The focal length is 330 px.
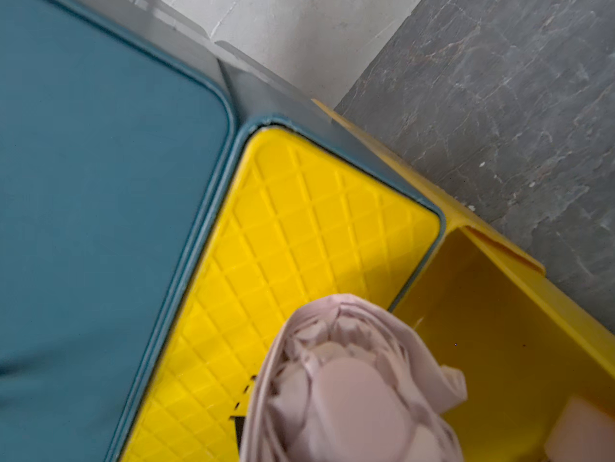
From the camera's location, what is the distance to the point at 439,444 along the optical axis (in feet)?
0.205

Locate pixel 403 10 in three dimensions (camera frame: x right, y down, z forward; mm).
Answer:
(100, -209, 339)

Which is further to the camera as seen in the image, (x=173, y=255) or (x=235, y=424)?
(x=235, y=424)

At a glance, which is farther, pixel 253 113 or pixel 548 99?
pixel 548 99

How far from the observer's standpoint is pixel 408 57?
0.304 metres

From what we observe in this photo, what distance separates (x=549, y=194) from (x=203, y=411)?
0.182 metres

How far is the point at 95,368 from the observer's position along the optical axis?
0.100 meters

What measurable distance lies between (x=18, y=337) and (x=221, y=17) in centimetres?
37.9

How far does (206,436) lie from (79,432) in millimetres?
40

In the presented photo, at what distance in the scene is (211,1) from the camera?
0.371 metres

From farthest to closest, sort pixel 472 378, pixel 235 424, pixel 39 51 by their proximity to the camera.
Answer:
pixel 472 378 → pixel 235 424 → pixel 39 51

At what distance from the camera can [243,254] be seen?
0.095m

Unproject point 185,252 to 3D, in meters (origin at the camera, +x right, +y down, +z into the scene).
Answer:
(-0.031, 0.006, 0.090)

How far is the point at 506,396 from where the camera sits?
13.9 cm

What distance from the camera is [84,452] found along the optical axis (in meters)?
0.115

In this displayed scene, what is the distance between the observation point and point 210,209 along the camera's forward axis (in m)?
0.086

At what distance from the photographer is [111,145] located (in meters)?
0.075

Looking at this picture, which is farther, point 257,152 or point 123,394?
point 123,394

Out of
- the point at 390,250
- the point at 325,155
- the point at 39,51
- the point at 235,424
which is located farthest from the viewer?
the point at 235,424

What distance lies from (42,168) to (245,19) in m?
0.367

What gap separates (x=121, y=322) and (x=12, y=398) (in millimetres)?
36

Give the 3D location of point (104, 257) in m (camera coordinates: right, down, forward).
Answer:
(-0.048, 0.006, 0.085)

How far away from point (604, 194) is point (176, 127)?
0.171 m
